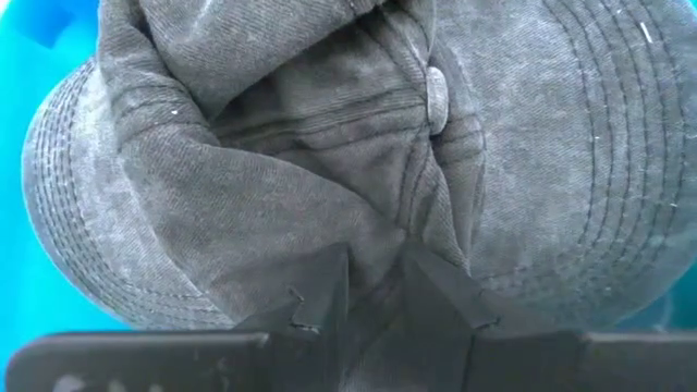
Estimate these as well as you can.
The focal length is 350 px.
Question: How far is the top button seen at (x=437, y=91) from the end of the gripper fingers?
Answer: The gap is 5.3 centimeters.

